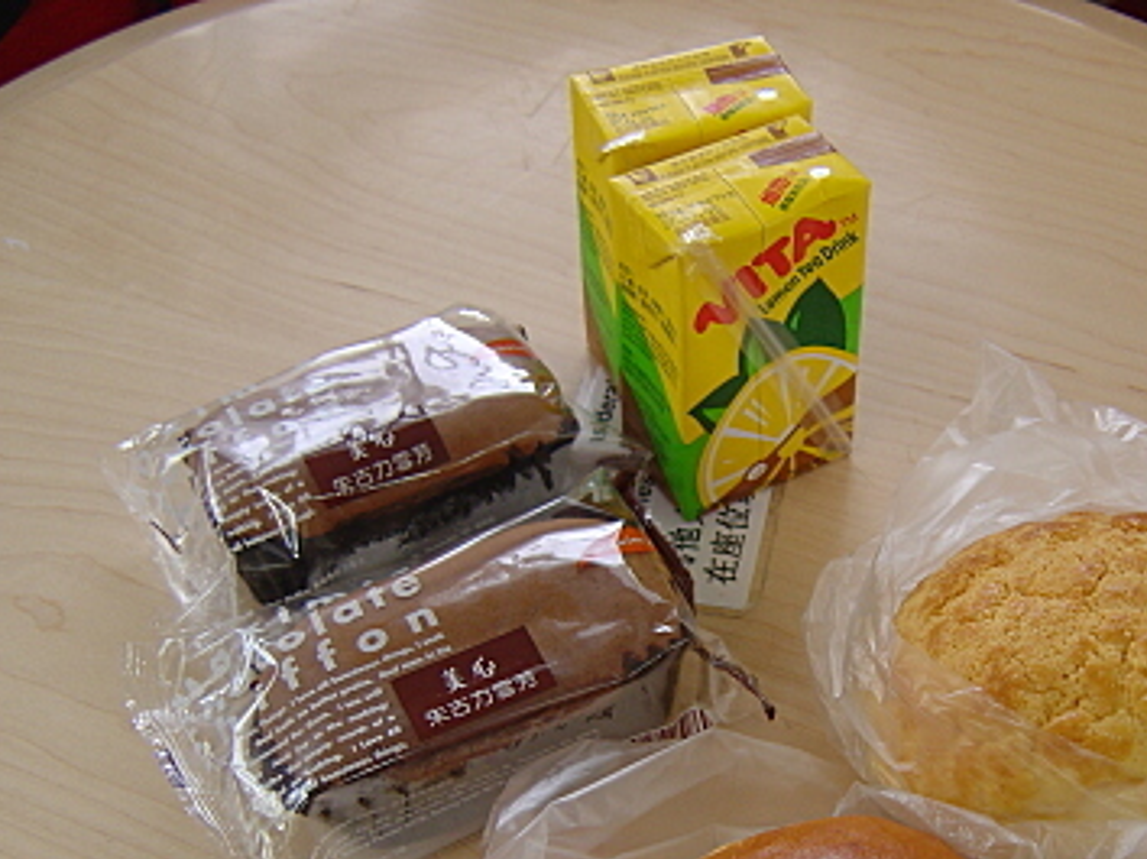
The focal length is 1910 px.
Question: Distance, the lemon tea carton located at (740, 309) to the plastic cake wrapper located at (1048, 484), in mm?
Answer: roughly 107mm

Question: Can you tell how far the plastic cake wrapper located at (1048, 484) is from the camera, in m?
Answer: roughly 0.575m

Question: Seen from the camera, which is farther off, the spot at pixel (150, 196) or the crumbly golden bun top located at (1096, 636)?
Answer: the spot at pixel (150, 196)

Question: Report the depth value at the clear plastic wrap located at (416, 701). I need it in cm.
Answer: roughly 50.3cm

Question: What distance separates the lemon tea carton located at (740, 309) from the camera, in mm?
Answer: roughly 555mm

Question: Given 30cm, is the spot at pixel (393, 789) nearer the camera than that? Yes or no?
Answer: no

